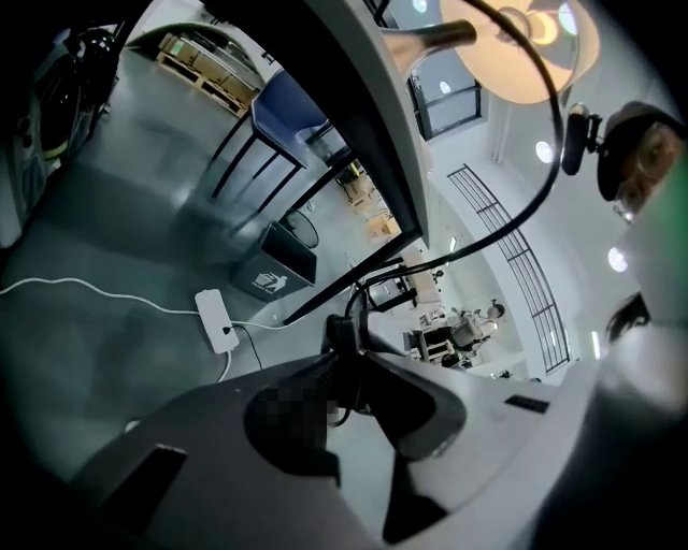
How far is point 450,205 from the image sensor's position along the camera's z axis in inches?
159.23

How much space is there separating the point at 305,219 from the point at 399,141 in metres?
0.79

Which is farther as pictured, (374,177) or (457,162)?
(457,162)

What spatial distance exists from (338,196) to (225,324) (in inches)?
123.09

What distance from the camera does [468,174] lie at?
12.538ft

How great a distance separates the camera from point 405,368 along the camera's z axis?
0.08m

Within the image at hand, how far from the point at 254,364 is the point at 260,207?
2.901 ft

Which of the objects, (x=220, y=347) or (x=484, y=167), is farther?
(x=484, y=167)

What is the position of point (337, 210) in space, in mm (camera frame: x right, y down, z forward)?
(-153, -1026, 2534)

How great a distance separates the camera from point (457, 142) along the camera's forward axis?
10.187ft

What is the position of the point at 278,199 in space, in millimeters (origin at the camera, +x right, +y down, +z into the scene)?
(-546, -599, 1196)

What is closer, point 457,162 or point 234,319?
point 234,319

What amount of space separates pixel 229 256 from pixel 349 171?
3819 millimetres

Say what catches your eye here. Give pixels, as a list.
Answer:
- black switch block [342,339]

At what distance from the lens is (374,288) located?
2.43 meters

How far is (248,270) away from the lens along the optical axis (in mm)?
544

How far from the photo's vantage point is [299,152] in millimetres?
799

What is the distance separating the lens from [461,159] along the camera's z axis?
3637mm
